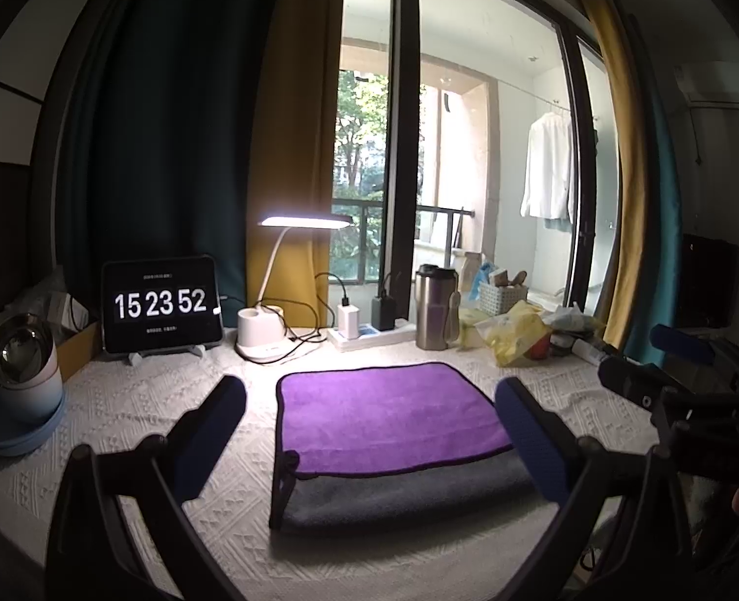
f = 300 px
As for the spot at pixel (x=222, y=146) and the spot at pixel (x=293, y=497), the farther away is the spot at pixel (x=222, y=146).
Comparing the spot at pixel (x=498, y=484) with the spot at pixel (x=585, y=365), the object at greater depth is the spot at pixel (x=585, y=365).
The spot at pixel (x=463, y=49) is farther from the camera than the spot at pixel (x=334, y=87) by one thousand three hundred thirty-two millimetres.
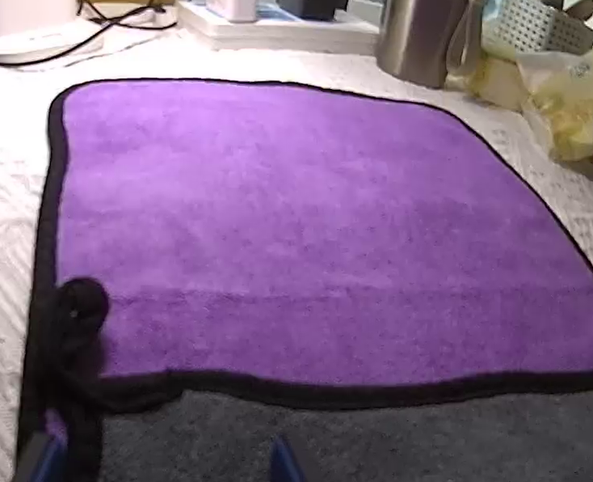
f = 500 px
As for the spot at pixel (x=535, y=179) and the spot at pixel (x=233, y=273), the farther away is the spot at pixel (x=535, y=179).
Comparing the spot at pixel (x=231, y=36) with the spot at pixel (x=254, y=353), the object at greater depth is the spot at pixel (x=231, y=36).
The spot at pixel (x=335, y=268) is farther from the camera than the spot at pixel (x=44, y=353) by sixty-nine millimetres.
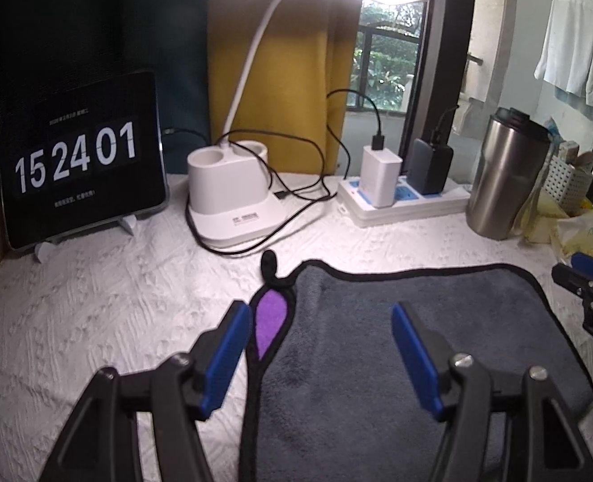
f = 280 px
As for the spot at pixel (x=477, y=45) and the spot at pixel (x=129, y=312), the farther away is the spot at pixel (x=477, y=45).
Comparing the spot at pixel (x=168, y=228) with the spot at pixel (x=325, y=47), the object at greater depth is the spot at pixel (x=168, y=228).
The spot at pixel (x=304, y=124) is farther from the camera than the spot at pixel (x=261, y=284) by sixty-two millimetres.
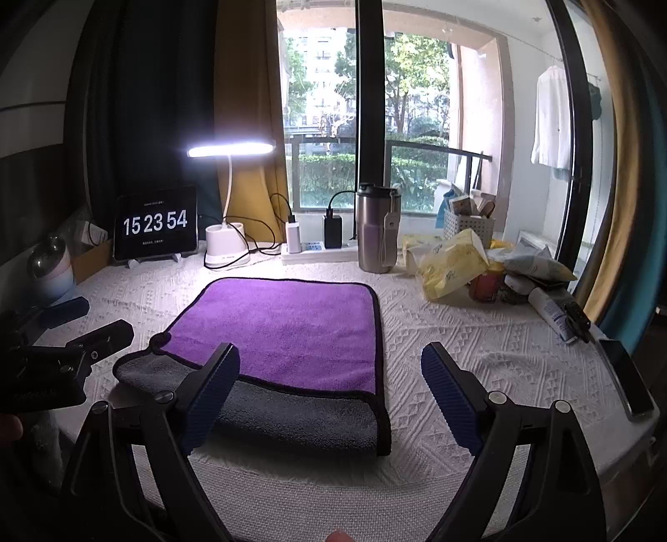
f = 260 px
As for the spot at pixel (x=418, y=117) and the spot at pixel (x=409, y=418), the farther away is the spot at pixel (x=418, y=117).
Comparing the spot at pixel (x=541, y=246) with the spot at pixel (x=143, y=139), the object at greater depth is the spot at pixel (x=541, y=246).
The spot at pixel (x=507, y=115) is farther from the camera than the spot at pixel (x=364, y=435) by one thousand three hundred fifty-one millimetres.
